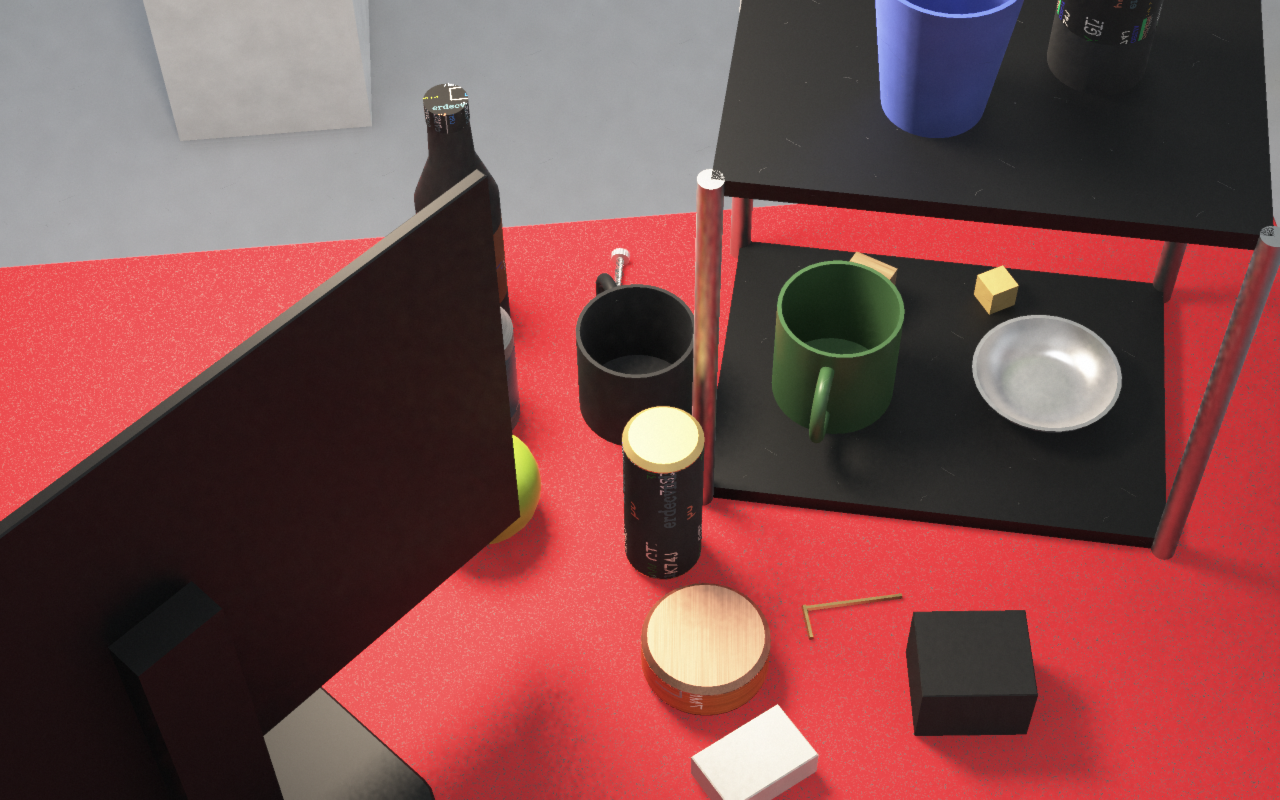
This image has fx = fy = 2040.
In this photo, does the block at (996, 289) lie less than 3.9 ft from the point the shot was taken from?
No
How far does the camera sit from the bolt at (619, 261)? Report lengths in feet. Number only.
5
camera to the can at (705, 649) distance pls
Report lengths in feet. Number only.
4
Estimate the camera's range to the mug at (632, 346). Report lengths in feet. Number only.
5
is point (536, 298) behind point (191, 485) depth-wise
Yes
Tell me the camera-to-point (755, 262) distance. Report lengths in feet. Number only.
5
